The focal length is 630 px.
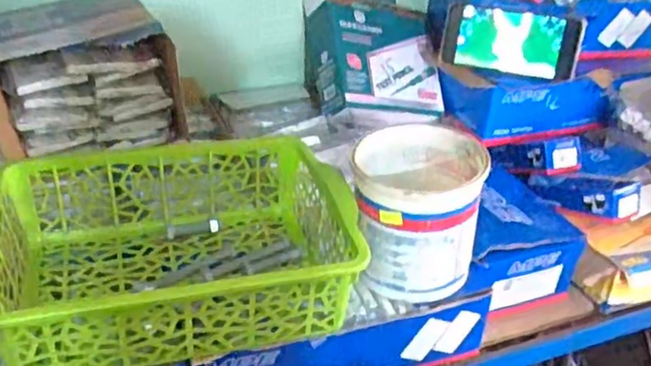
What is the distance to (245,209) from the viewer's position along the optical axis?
668 millimetres

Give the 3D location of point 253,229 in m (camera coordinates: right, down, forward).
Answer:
(-0.074, 0.048, 0.650)

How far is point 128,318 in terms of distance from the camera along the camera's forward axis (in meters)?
0.45

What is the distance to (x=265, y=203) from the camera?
67.8 centimetres

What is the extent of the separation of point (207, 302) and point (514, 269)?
0.34 metres

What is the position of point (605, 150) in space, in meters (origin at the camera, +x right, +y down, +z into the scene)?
(0.373, -0.043, 0.845)

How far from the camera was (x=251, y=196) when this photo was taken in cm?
66.5

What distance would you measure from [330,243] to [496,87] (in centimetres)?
37.2

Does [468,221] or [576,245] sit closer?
[468,221]

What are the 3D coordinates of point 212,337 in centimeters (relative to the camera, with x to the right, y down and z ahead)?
(-8.7, 12.0, 48.7)

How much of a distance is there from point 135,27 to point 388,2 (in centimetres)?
38.4

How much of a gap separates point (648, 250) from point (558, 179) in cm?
12.9

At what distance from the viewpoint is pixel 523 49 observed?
2.655 ft

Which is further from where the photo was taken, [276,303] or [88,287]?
[88,287]

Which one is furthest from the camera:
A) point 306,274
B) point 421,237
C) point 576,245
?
point 576,245

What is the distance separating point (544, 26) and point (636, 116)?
176 mm

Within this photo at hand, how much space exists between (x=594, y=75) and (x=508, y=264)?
1.102 ft

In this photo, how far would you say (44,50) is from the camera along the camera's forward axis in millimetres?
658

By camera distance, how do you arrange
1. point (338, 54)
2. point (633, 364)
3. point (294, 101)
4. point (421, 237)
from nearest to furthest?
point (421, 237) < point (338, 54) < point (294, 101) < point (633, 364)

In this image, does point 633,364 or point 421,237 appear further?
point 633,364

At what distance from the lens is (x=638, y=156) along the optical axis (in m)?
0.82

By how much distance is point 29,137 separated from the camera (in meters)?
0.69

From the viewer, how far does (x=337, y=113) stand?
808 mm
